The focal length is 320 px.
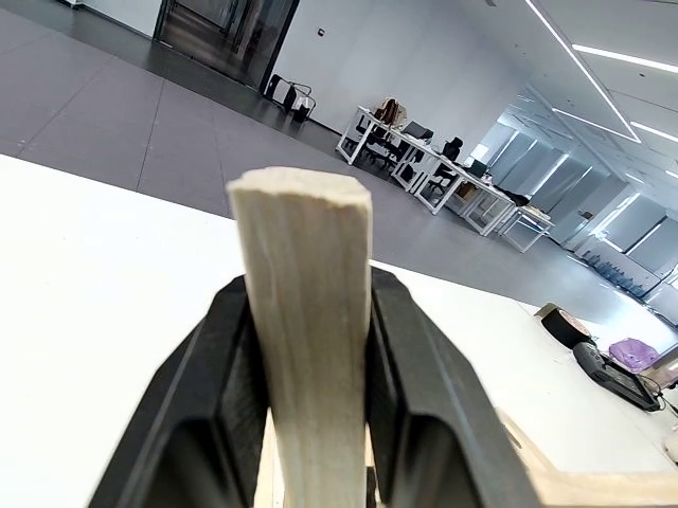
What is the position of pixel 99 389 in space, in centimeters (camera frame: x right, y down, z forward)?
(-16.5, 8.4, 22.1)

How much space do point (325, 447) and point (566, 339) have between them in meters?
0.924

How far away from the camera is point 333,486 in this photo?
88mm

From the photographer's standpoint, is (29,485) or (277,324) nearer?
(277,324)

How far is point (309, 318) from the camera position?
0.214 ft

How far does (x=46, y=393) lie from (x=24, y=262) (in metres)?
0.124

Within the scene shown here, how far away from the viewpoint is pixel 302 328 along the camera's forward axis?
0.218 feet

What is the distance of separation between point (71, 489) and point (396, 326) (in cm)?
22.4

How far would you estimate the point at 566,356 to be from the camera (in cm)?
75.7

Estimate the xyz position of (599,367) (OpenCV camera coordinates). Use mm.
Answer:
(581, 221, 716)

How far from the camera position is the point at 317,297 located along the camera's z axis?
64mm

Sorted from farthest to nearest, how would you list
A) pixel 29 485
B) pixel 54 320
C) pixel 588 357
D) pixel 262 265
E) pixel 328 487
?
pixel 588 357 → pixel 54 320 → pixel 29 485 → pixel 328 487 → pixel 262 265

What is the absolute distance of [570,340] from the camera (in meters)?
0.796

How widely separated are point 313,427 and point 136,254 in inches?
12.83

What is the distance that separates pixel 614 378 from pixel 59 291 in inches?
38.57

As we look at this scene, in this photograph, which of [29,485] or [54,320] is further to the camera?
[54,320]

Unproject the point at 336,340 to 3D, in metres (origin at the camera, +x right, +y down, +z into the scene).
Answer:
(-0.001, 0.015, 0.067)

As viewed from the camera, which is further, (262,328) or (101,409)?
(101,409)

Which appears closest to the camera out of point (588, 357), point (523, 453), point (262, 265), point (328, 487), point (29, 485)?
point (262, 265)

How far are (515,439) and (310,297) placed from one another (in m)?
0.426

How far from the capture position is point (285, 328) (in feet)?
0.219

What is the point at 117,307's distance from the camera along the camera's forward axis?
275mm

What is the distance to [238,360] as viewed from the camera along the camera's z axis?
0.194ft
